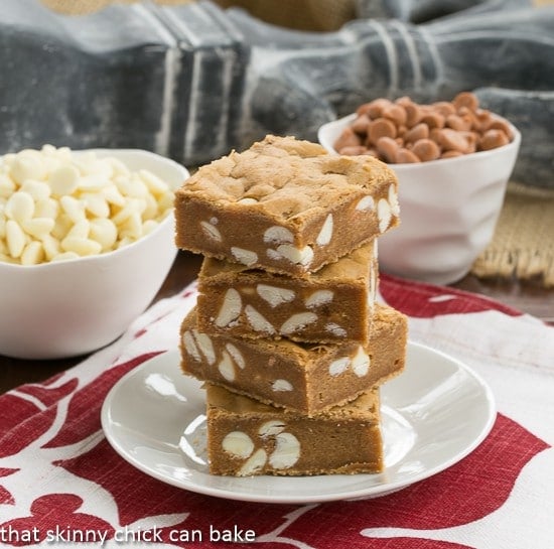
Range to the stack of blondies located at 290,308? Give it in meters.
It's 0.575 meters away.

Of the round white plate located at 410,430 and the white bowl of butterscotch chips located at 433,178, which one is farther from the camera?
It's the white bowl of butterscotch chips.

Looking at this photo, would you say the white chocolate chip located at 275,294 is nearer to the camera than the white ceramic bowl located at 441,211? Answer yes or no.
Yes.

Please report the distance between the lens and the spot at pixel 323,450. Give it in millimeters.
It's about 587 millimeters away.

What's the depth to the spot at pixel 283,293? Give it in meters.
0.573 meters.

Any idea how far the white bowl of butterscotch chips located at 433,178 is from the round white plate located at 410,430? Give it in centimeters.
That's roughly 15.1 centimeters.

